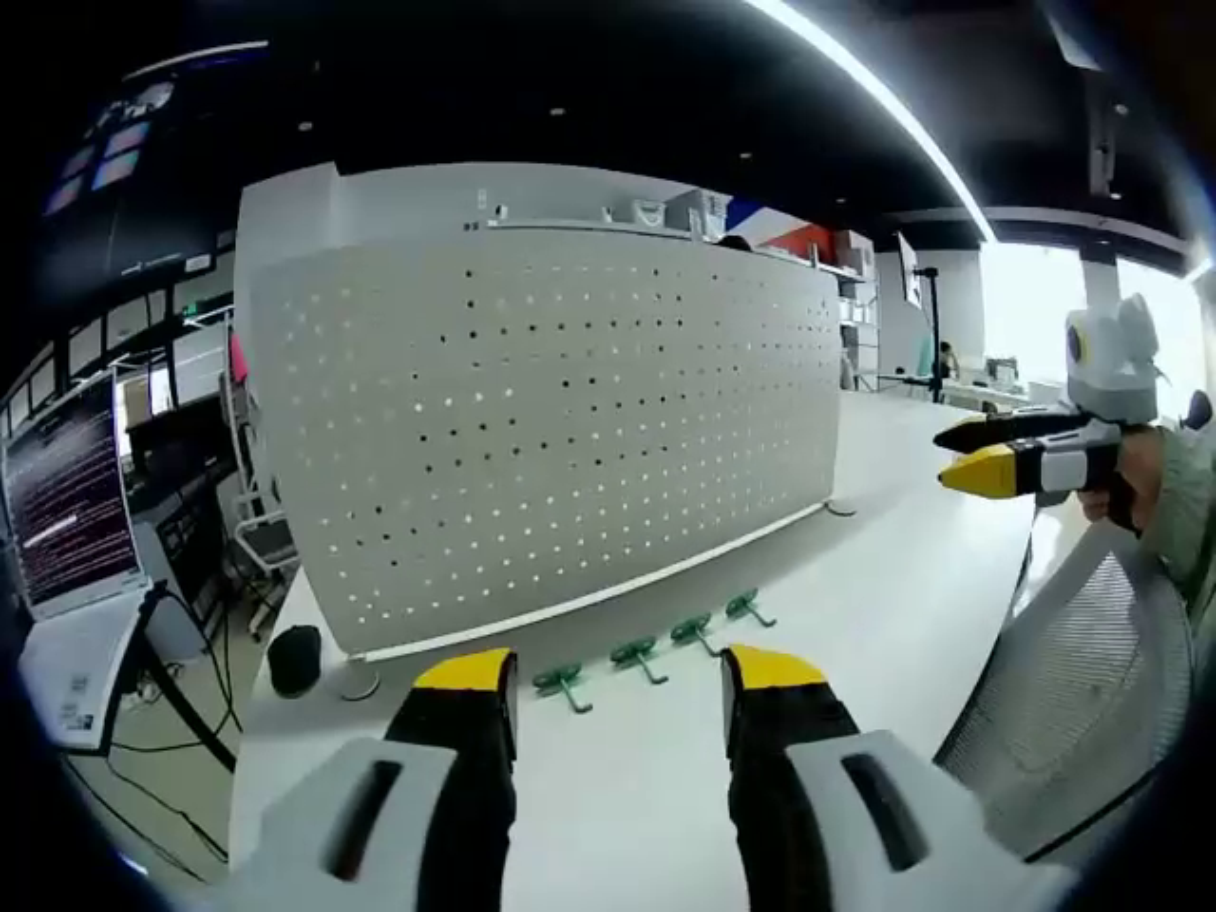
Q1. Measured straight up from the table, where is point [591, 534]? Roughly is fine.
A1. Its height is 8 cm.

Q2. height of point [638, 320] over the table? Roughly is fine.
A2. It's 28 cm up.

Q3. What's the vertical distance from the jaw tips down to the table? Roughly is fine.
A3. The drop is 18 cm.

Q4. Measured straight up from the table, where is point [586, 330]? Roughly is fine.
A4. Its height is 28 cm.

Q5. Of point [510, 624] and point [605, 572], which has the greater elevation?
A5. Point [605, 572] is higher.

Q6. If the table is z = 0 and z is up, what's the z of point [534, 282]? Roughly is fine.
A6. It's 32 cm up.

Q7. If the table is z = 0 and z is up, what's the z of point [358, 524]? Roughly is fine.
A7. It's 14 cm up.

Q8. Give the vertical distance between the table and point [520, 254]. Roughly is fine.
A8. It's 35 cm up.

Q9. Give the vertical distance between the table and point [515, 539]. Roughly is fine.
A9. It's 10 cm up.

